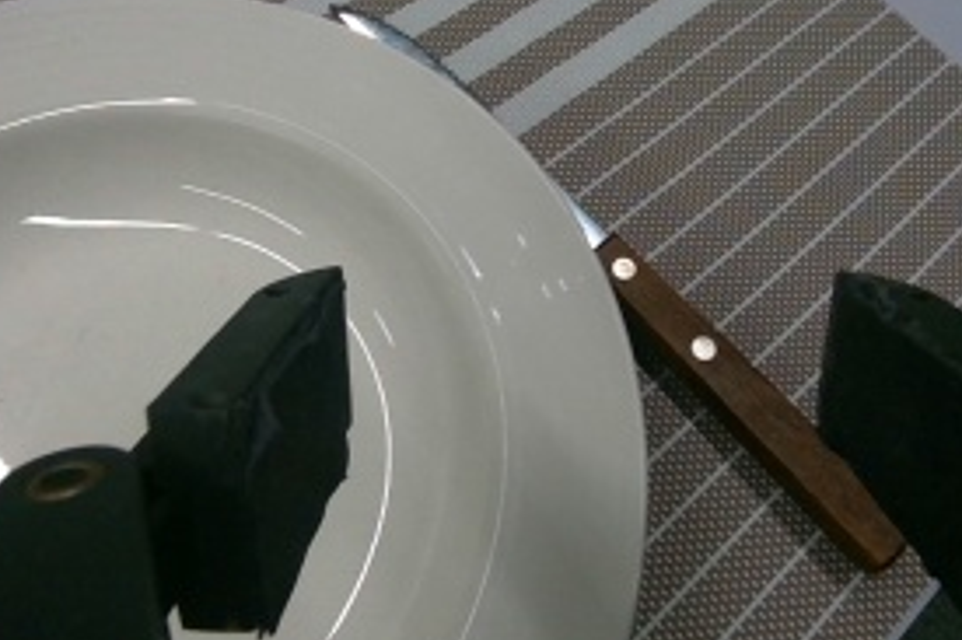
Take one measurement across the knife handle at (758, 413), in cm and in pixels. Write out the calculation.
Real span ≈ 9.7 cm
Opposite edges: (600, 244), (894, 559)
Span in the image = √((894 − 600)² + (559 − 244)²) = 431 px
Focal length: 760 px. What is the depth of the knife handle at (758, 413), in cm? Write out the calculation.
Distance from the camera = focal length × real span / span in the image = 760 × 9.7 / 431 = 17.1 cm
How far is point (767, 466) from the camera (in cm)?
17.6
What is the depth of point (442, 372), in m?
0.164
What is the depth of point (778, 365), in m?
0.194
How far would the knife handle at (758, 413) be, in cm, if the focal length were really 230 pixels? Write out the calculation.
Distance from the camera = focal length × real span / span in the image = 230 × 9.7 / 431 = 5.2 cm
